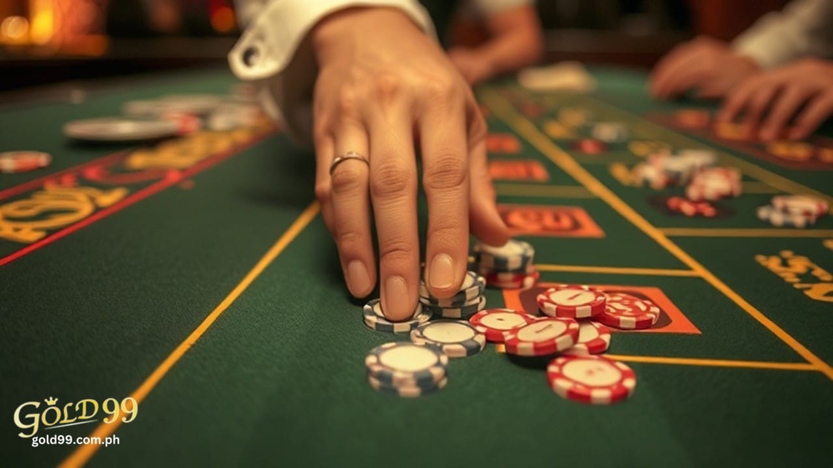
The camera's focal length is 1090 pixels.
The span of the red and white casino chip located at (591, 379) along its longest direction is 4.1 cm.
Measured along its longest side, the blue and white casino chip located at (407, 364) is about 3.8 cm.
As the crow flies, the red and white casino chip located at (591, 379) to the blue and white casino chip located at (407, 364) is 8.3 cm.
